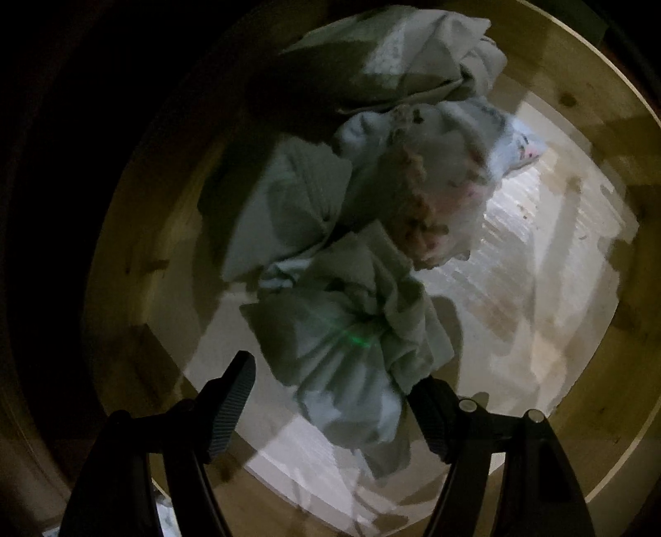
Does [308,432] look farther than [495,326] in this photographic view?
Yes

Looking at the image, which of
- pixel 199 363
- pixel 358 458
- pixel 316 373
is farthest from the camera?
pixel 199 363

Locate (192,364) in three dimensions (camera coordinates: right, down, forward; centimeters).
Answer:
(-9.5, 5.7, 15.6)

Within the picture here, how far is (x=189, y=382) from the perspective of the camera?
0.158 m

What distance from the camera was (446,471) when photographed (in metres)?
0.109

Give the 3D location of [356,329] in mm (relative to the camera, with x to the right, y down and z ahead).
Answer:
(10, 15, 85)

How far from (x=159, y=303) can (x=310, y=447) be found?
14.8 cm

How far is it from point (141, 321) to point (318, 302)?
0.160m

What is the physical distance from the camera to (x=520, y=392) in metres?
0.096

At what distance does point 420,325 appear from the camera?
80mm

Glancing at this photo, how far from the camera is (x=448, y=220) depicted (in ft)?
0.280

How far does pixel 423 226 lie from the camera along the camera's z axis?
3.41 inches

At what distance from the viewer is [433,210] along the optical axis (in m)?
0.085

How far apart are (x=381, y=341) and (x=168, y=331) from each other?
6.22 inches

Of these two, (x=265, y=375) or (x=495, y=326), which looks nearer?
(x=495, y=326)

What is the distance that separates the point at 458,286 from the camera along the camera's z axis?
10.6 centimetres

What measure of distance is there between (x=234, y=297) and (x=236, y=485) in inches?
5.73
